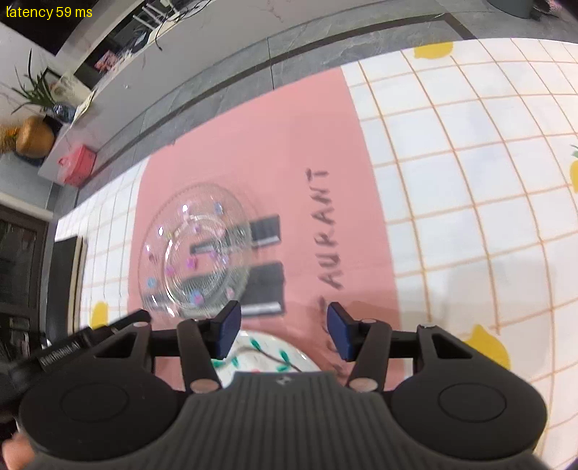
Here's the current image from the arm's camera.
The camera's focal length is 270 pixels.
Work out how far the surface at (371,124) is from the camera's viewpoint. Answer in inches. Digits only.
8.3
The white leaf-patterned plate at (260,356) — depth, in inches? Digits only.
7.5
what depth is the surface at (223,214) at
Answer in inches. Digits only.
10.0
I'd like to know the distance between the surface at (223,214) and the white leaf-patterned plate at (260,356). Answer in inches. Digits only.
5.4
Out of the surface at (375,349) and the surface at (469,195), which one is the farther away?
surface at (469,195)
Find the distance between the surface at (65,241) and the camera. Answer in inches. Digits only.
15.3
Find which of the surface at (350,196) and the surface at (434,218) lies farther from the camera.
surface at (350,196)
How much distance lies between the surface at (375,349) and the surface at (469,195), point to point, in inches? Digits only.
6.1
